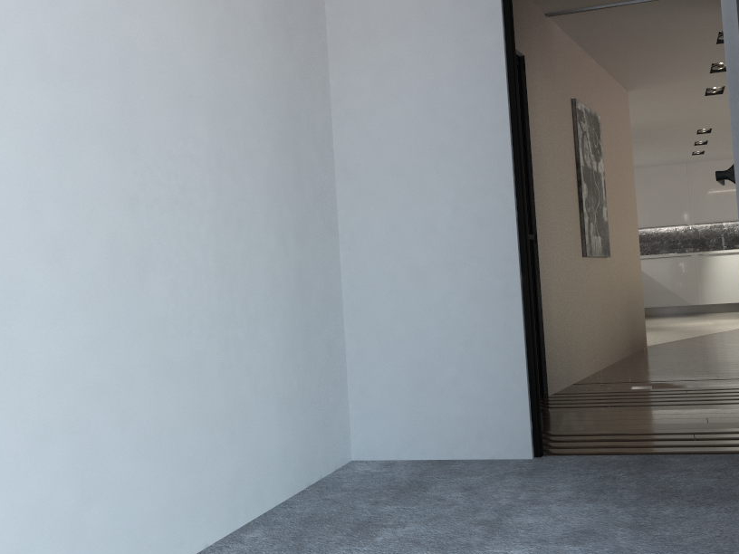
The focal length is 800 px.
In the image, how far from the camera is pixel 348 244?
340 cm

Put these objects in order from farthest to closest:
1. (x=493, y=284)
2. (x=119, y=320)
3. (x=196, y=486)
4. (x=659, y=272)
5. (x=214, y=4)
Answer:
1. (x=659, y=272)
2. (x=493, y=284)
3. (x=214, y=4)
4. (x=196, y=486)
5. (x=119, y=320)

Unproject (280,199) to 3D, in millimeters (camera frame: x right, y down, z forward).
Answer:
(-319, -281, 2928)

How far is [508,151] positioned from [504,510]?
1.41 meters

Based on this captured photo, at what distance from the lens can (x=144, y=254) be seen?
218 centimetres

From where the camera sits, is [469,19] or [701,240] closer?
[469,19]

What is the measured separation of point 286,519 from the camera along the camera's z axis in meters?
2.59

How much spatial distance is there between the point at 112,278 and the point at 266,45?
1216mm

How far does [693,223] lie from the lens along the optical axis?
1270 cm

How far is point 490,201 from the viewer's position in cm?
318

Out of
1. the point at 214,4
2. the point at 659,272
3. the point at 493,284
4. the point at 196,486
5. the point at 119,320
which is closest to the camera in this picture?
the point at 119,320

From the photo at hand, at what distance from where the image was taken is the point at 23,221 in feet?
5.92

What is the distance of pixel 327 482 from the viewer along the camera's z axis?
3046mm

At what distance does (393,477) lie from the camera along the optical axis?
9.91 ft

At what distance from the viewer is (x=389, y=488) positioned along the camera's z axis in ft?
9.39

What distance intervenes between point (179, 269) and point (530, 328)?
1451mm

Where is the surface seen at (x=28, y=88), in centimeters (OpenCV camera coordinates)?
(-75, -42, 184)

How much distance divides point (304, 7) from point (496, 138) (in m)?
0.94

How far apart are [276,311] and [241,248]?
12.1 inches

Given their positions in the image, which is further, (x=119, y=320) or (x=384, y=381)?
(x=384, y=381)

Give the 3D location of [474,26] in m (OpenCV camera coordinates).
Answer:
(0.43, -1.02, 3.19)

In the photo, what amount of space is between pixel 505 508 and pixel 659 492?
1.64 feet

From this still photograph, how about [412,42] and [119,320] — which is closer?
[119,320]
